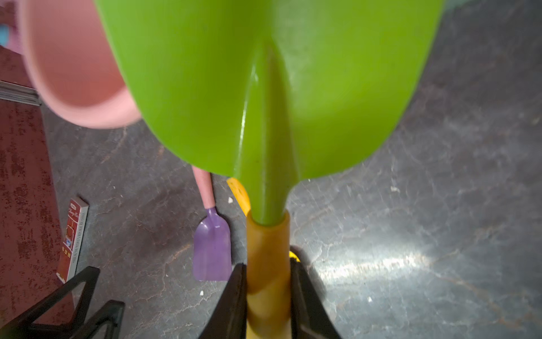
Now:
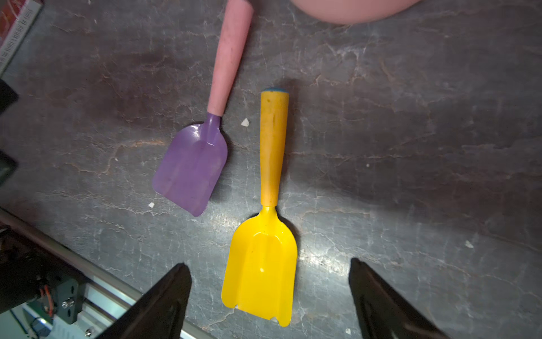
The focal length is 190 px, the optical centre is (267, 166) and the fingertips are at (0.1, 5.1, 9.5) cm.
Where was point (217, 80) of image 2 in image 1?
[201, 188]
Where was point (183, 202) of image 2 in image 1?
[218, 275]
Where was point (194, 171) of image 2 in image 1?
[216, 251]
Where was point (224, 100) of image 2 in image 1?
[211, 195]
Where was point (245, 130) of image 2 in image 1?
[232, 204]
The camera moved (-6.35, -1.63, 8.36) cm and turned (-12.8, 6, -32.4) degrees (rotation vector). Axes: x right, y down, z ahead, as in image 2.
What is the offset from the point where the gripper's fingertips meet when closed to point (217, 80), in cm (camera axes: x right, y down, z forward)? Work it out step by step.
In image 1: (201, 188)
Lens distortion: small
Without the rotation = (201, 188) rotated by (12.8, -6, 32.4) degrees = (188, 100)
Parallax in x = 188 - 217 = -29 px
Pixels from centre = 188 - 267 = -79 px
Depth = (focal length * move right - pixels from centre * move ahead) / parallax = (190 * (-6.35) - (-79) * 8.36) / (-29) = (-1206.5 - (-660.44)) / (-29) = -546.06 / (-29) = 18.8 cm
Right of the camera: about -4.9 cm
Down from the camera: about -7.8 cm
From the fingertips = (right, down, depth) - fingertips = (-4.9, -7.8, 18.8) - (0.1, 5.1, 9.5) = (-5.0, -12.9, 9.3) cm
If I closed now, would that point be between the fingertips? no
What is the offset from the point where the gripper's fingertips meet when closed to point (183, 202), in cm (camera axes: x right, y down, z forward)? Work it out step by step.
In image 1: (218, 275)
Lens distortion: small, but non-square pixels can throw off triangulation
Estimated depth: about 20.7 cm
Right of the camera: about -9.2 cm
Down from the camera: about 3.7 cm
From the fingertips = (right, down, depth) - fingertips = (-9.2, 3.7, 20.7) - (0.1, 5.1, 9.5) = (-9.3, -1.4, 11.2) cm
If I closed now, would that point be between the fingertips? no
